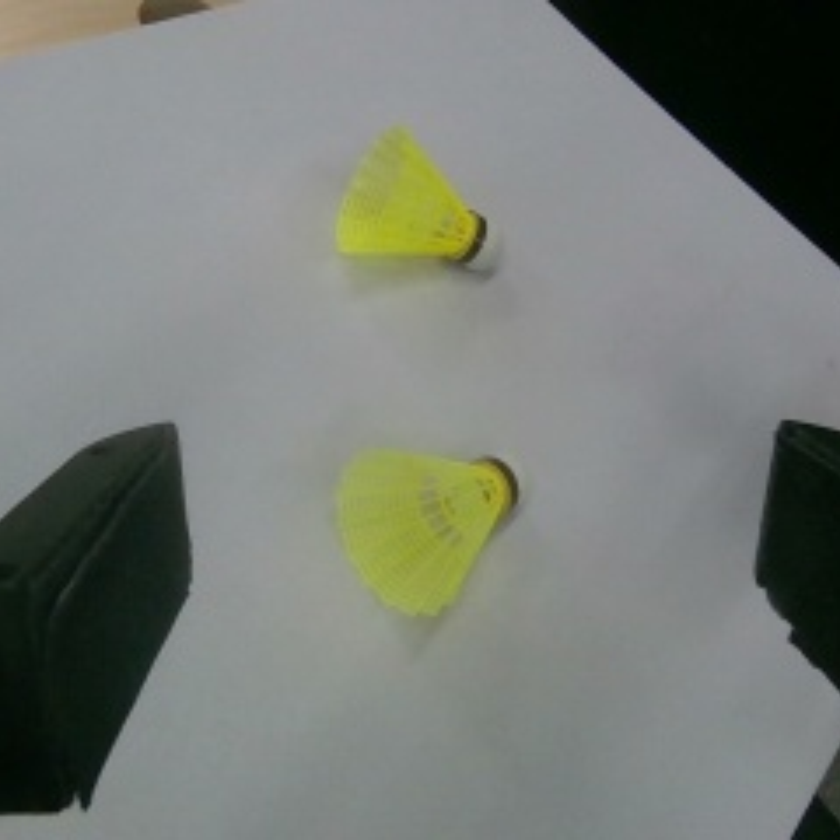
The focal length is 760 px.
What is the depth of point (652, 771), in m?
0.303
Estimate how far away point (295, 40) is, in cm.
44.5
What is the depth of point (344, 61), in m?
0.450
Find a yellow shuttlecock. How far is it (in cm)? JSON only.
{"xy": [421, 502], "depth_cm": 28.7}
